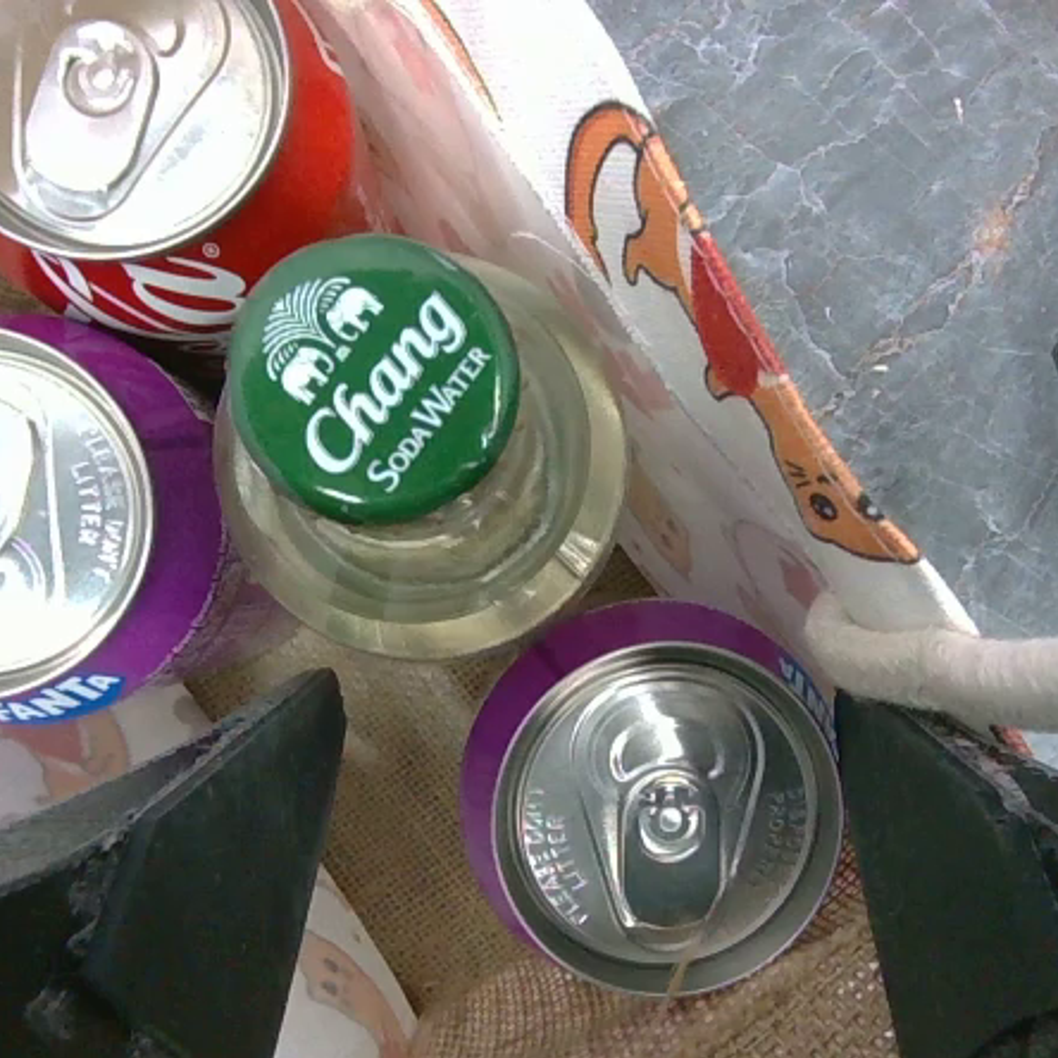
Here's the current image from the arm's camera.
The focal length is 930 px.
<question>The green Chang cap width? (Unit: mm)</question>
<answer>26</answer>
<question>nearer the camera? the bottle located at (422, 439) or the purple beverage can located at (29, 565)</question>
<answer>bottle</answer>
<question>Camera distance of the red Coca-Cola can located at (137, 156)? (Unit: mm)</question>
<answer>133</answer>
